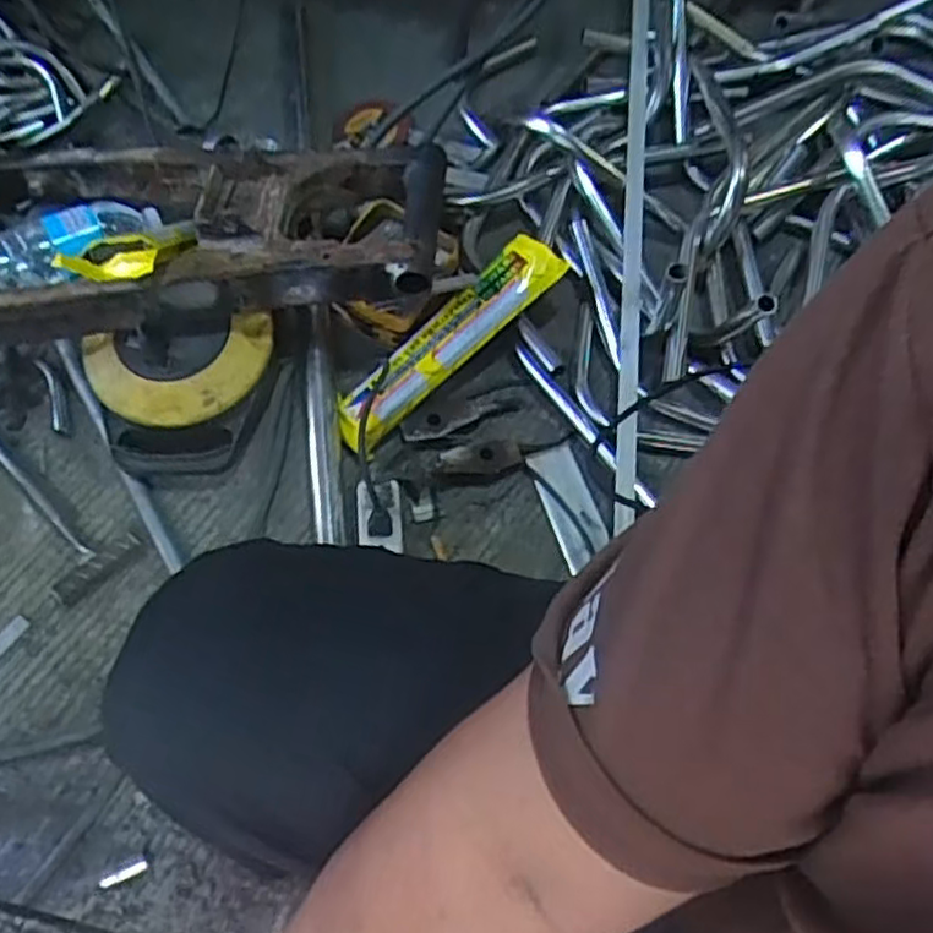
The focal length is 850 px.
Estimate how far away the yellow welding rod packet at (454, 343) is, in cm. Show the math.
Opposite edges: (343, 442), (549, 246)
Physical span ≈ 30.0 cm
Span in the image = √((549 − 343)² + (442 − 246)²) = 284 px
Depth = focal length × physical span / span in the image = 850 × 30.0 / 284 = 89.8 cm
